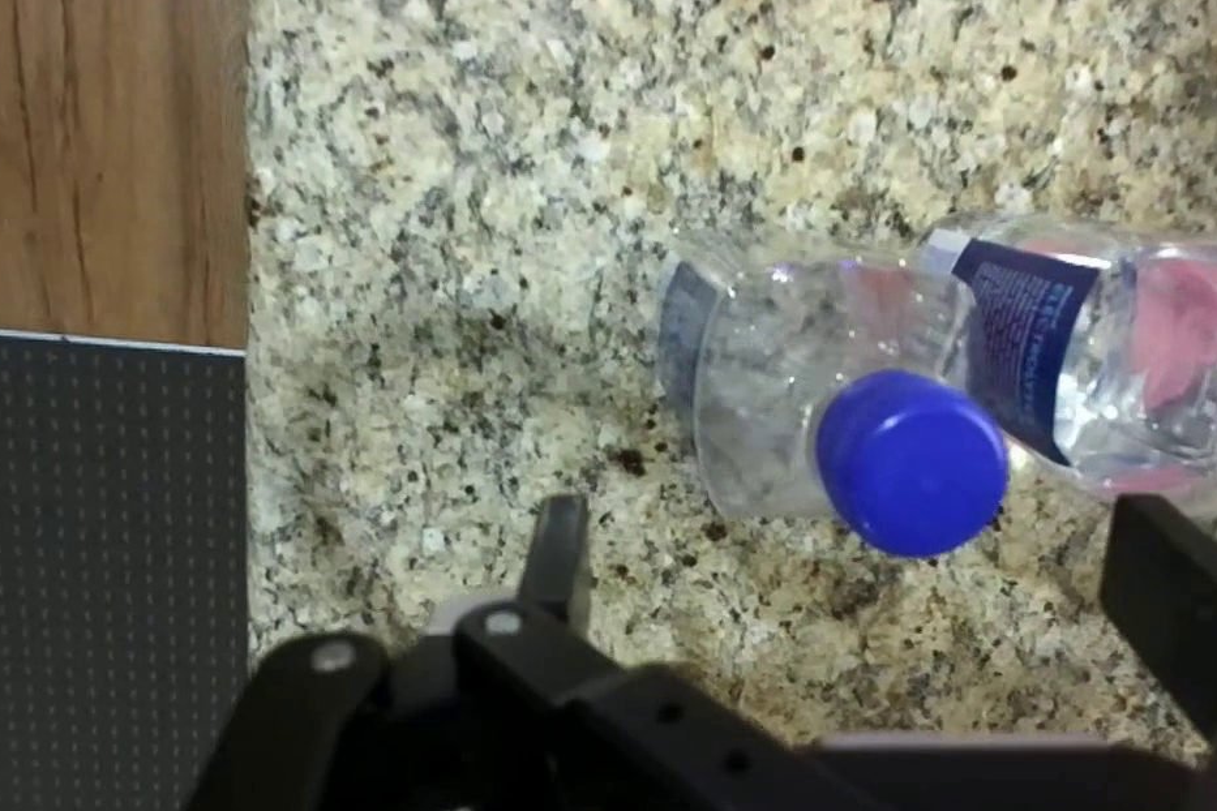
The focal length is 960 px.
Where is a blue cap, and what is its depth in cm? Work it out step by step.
Pixel: (909, 446)
Edges: (840, 392), (978, 530)
Apparent span = sqrt((978 - 840)^2 + (530 - 392)^2) = 195 px
True span: about 3.4 cm
Distance from the camera = focal length * true span / apparent span = 960 * 3.4 / 195 = 16.7 cm
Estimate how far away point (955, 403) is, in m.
0.161
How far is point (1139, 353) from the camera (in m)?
0.208
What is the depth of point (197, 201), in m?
1.096
